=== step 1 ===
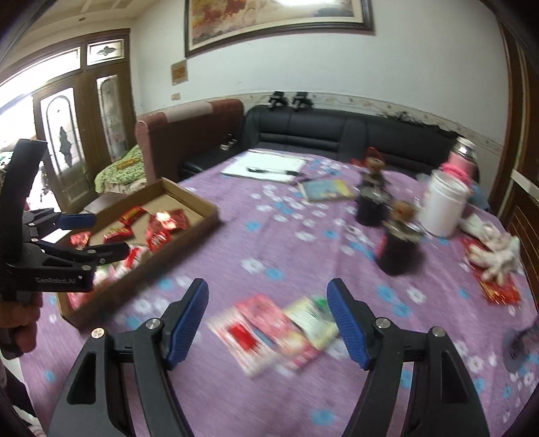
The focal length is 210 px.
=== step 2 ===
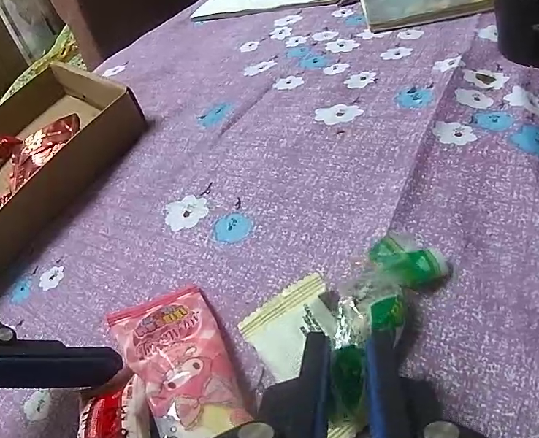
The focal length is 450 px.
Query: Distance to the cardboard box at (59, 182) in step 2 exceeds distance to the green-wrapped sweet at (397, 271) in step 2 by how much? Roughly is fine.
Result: Close to 123 millimeters.
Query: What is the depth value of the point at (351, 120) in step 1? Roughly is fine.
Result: I'd estimate 1184 millimeters.
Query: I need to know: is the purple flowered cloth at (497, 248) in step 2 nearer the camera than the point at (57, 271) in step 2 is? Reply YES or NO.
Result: YES
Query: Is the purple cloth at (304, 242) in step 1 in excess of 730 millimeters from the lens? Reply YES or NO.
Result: NO
